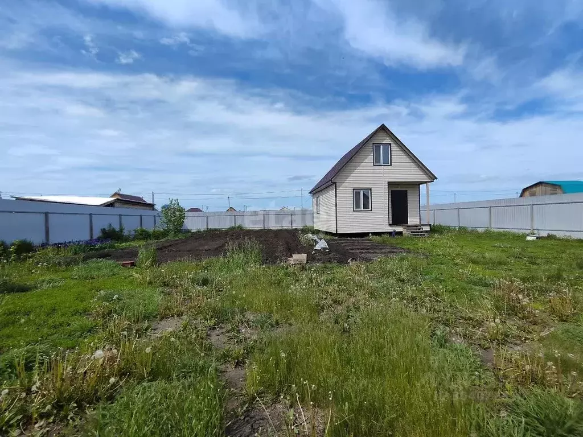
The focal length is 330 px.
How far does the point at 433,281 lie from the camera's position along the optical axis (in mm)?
6855

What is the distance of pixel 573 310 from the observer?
4699 mm

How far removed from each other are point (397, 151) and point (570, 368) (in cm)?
1760

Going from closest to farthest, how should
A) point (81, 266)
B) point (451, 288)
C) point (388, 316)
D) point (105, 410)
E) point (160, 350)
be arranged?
point (105, 410) < point (160, 350) < point (388, 316) < point (451, 288) < point (81, 266)

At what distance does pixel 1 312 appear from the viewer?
486cm

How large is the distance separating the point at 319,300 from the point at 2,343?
418 centimetres

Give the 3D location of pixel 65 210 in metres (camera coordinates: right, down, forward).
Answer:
(-11.86, -0.40, 17.14)

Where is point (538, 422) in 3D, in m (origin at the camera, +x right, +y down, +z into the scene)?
(1.67, 1.38, 2.21)

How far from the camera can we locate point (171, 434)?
7.06 ft

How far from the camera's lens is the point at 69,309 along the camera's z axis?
5109mm

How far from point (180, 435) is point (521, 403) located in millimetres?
2446

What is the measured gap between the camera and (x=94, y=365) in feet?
9.09

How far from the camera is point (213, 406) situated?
2.37 m

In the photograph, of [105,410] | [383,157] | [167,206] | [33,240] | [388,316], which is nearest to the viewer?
[105,410]

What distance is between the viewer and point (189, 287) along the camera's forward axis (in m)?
6.24

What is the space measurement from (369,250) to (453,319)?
8.12 meters

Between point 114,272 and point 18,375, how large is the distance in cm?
568

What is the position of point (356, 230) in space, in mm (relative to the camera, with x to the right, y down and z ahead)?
(3807, 715, 19047)

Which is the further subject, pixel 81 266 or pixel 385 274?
pixel 81 266

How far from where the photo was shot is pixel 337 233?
62.7 feet

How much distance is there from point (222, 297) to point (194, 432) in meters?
3.53

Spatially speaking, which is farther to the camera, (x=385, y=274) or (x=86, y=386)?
(x=385, y=274)

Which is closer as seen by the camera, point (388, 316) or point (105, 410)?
point (105, 410)
